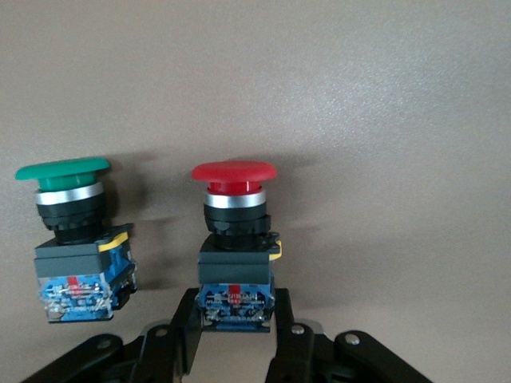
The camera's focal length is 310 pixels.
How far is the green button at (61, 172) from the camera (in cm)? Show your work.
Real span ≈ 1.4 cm
Opposite edges: (60, 160), (64, 189)
Span in pixels = √((64 - 60)² + (189 - 160)²) = 29 px
Depth = focal length · real span / span in pixels = 310 · 1.4 / 29 = 15.0 cm
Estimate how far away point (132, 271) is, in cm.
17.3
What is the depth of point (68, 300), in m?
0.151
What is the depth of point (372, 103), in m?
0.154
